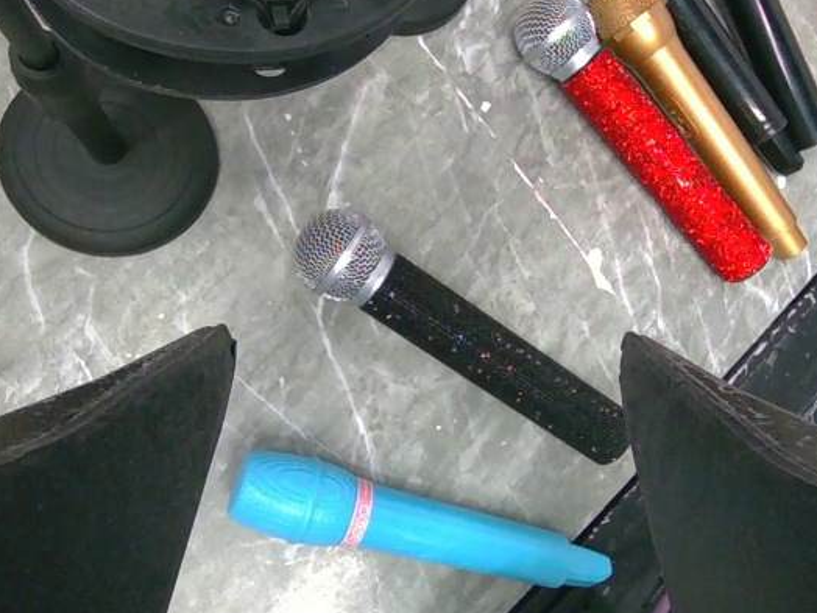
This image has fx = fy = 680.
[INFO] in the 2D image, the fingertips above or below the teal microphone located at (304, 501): Above.
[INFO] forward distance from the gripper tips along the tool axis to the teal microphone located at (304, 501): 44 mm.
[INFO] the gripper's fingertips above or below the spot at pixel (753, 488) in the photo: Above.
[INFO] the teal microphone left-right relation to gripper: Left.
